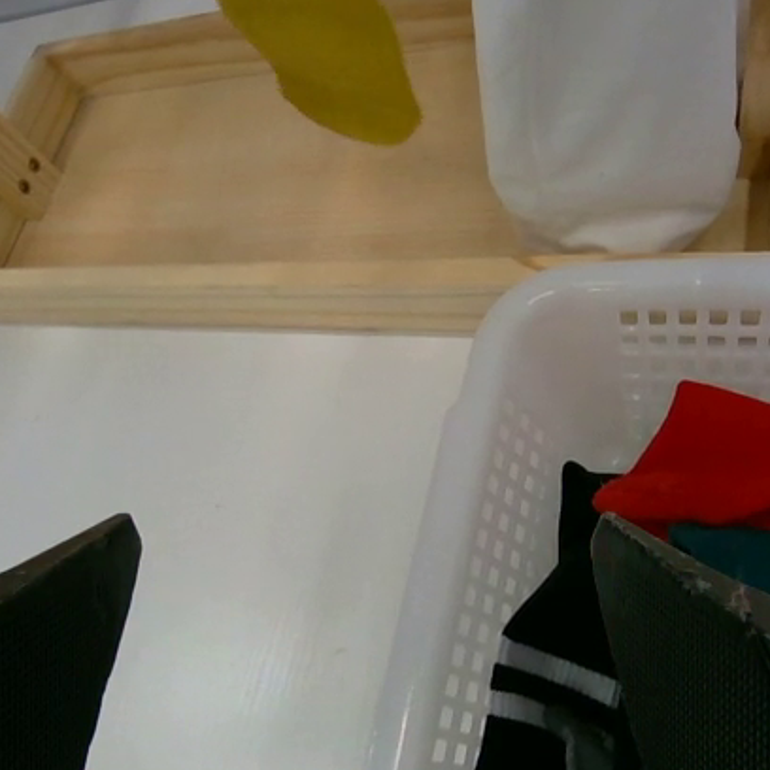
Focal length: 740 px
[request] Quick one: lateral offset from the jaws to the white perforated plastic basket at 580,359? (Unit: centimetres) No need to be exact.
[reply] Looks like 8 cm to the right.
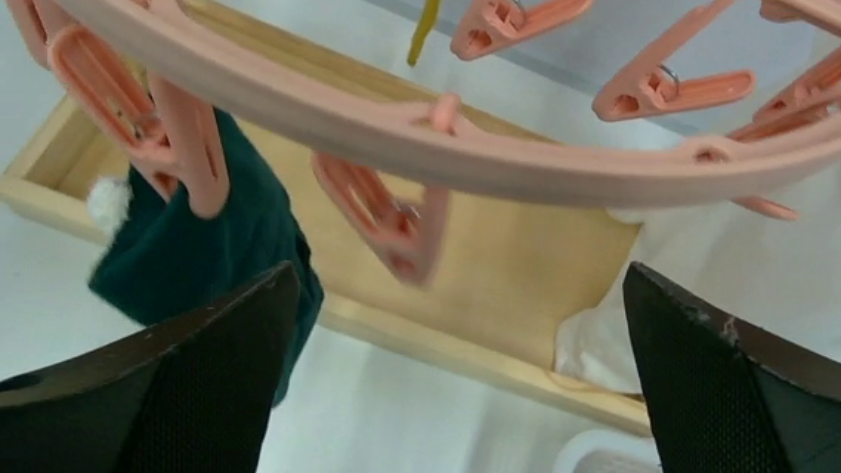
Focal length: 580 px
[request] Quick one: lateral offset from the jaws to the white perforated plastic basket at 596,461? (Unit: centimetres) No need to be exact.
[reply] Looks like 9 cm to the right.
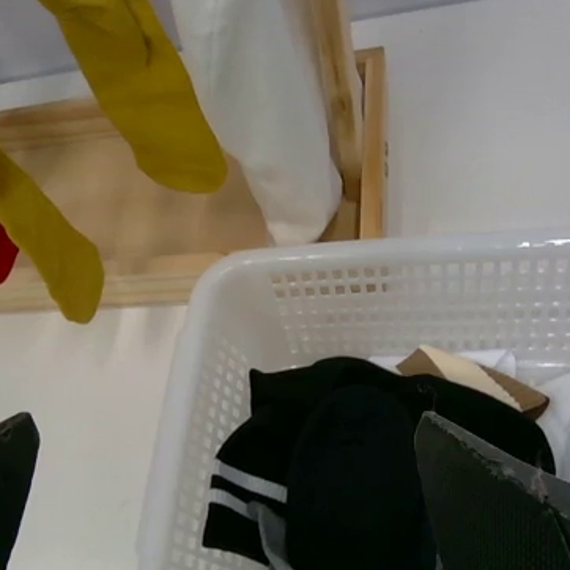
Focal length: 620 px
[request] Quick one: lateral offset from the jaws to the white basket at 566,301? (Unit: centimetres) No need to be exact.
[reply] Looks like 21 cm to the right.
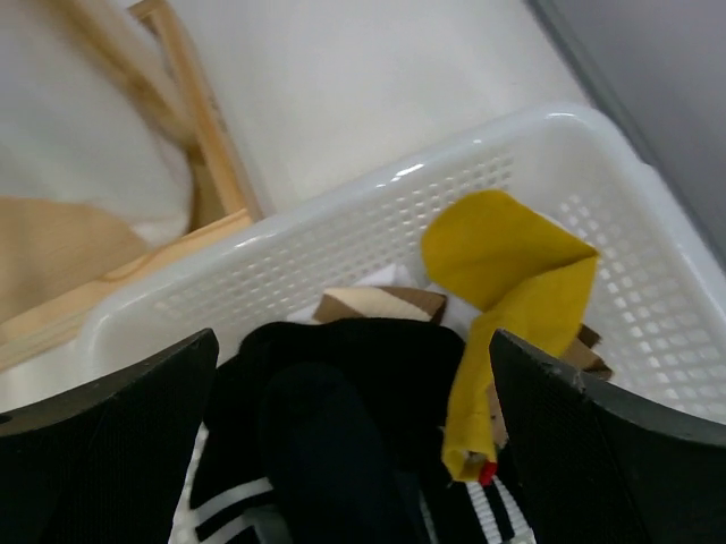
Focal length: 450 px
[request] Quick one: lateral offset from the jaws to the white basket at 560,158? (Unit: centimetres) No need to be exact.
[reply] Looks like 13 cm to the right.
